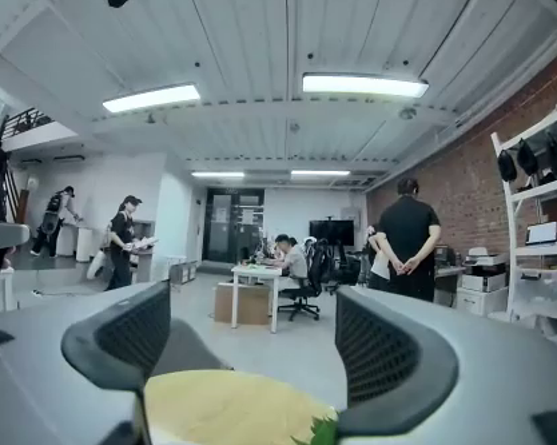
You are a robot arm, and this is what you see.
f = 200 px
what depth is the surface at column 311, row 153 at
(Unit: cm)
397.9 centimeters
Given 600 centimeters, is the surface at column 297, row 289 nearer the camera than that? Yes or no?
yes
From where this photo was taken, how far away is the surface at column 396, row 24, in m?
1.127 meters
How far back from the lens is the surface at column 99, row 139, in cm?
269.7 centimeters
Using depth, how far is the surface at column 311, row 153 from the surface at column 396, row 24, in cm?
288.5 centimeters
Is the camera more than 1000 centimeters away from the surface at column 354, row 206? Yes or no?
no
